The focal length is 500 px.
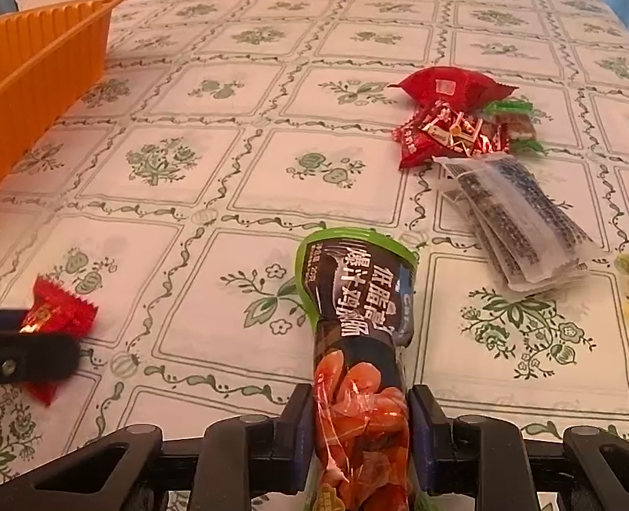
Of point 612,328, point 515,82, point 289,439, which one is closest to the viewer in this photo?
point 289,439

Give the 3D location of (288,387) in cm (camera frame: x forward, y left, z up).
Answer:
(17.9, 1.0, -4.7)

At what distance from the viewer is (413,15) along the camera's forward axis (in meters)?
0.422

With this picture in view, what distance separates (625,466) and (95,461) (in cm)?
9.1

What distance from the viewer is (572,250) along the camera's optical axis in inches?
7.42

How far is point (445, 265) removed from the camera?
0.213m

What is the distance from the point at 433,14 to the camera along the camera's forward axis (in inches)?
16.71

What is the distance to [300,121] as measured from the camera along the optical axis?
304 millimetres

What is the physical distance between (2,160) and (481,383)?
0.313 meters

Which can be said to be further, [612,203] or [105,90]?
[105,90]

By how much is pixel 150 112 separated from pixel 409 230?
20.8 cm

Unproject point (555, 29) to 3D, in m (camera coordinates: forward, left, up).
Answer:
(0.396, -0.214, 0.209)

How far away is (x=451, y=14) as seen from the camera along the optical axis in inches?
16.66

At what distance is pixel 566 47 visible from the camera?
366 millimetres

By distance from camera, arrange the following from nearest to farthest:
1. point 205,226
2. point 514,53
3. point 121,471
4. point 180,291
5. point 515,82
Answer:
1. point 121,471
2. point 180,291
3. point 205,226
4. point 515,82
5. point 514,53

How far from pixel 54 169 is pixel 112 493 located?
0.288 meters

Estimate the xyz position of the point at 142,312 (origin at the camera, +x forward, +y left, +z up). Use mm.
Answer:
(210, 74, -24)

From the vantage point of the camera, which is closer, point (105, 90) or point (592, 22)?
point (105, 90)

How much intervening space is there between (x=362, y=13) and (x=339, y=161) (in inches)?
9.27

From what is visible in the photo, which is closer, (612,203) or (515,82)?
(612,203)

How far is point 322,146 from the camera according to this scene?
28.3cm

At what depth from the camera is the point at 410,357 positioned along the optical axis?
183 mm

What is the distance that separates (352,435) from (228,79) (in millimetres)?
303
